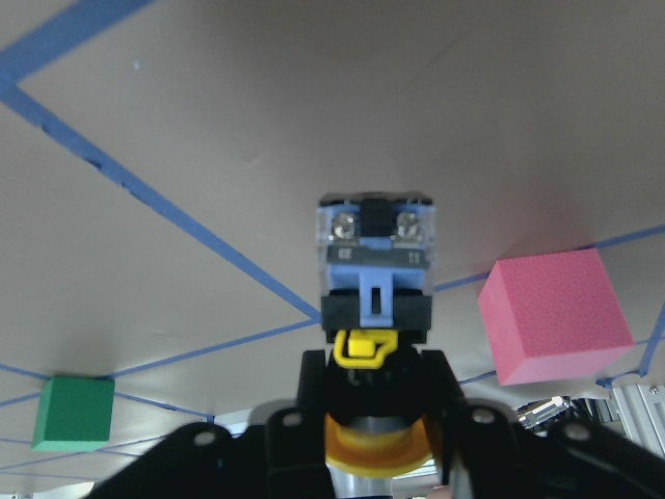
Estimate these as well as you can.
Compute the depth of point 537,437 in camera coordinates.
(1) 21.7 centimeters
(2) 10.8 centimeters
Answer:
(2)
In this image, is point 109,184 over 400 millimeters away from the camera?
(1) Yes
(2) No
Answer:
(2)
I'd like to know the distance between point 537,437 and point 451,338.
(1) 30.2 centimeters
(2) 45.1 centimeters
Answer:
(1)
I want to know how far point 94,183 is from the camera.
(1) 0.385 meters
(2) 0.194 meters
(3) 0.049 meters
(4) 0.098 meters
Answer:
(2)
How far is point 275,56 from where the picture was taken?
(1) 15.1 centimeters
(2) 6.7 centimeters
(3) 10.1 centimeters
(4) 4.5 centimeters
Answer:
(1)
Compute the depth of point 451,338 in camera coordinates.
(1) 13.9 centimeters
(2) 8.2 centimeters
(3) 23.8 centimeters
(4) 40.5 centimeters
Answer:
(4)
